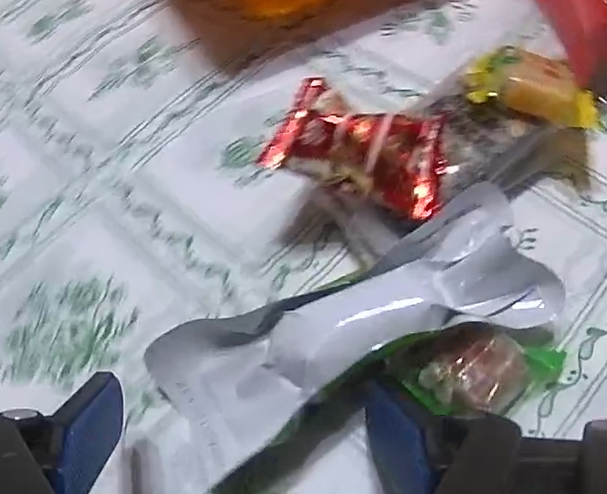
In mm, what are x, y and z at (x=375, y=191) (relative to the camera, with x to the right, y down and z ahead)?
(21, -16, 183)

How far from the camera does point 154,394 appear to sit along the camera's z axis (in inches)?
7.47

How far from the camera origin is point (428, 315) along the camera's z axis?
0.543 feet

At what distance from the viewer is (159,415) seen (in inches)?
7.30

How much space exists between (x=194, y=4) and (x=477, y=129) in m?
0.175

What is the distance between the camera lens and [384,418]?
0.420 feet

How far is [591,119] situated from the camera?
189 millimetres

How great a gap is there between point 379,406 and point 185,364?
7.1 centimetres

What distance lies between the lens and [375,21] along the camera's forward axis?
10.62 inches

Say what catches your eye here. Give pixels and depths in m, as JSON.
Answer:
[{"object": "big red packet", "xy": [600, 16], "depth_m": 0.197}, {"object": "dark red foil candy", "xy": [363, 149], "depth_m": 0.183}, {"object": "silver packet", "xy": [349, 329], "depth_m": 0.166}, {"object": "green-wrapped candy", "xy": [477, 368], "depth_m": 0.162}, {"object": "yellow candy", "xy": [535, 90], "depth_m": 0.187}]

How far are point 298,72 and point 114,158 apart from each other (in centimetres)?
8.4

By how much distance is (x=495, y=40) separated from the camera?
0.250 meters

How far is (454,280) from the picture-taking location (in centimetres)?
17.1

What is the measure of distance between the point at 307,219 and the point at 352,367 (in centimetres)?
6.7

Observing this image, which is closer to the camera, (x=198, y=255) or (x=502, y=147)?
(x=502, y=147)

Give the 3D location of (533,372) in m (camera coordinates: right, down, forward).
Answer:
(0.066, 0.035, 0.171)

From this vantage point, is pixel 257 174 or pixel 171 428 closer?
pixel 171 428

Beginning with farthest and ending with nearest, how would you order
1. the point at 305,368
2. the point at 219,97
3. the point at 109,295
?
the point at 219,97 → the point at 109,295 → the point at 305,368
